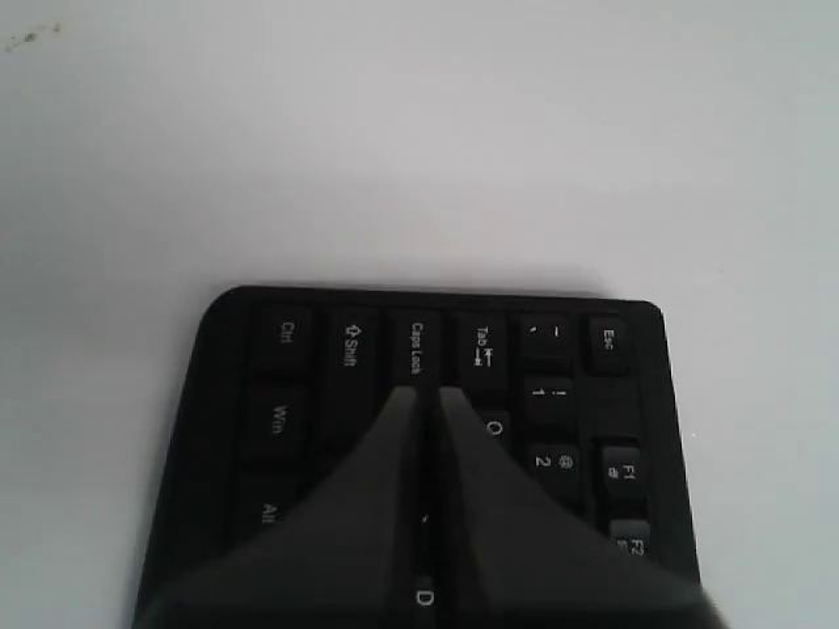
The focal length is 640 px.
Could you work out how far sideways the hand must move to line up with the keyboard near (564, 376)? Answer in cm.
4.1 to the right
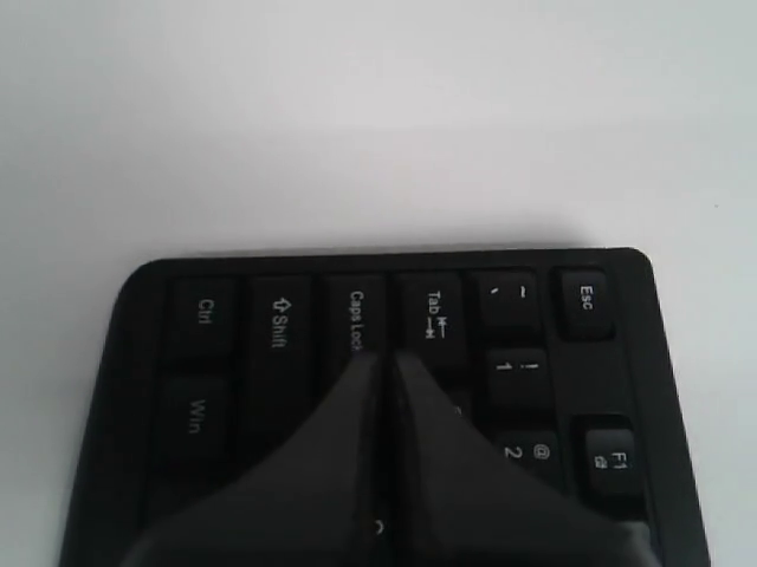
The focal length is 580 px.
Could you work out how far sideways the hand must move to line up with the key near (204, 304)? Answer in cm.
4.4 to the left
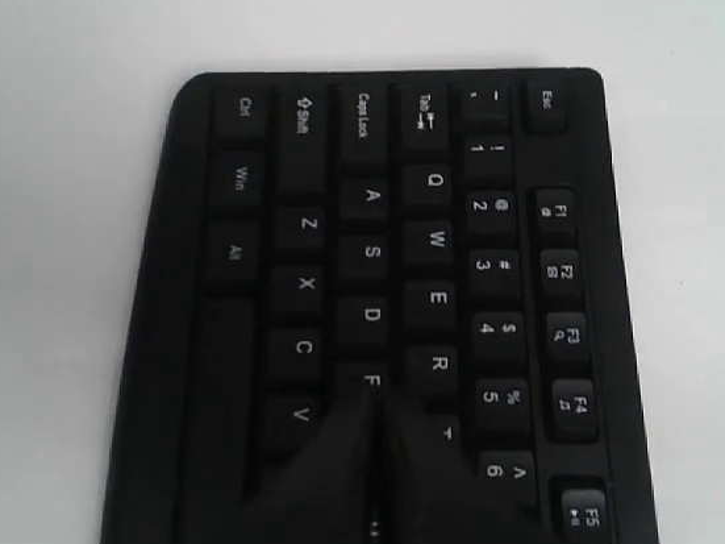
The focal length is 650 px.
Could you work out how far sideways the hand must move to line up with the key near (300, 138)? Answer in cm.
2.1 to the left
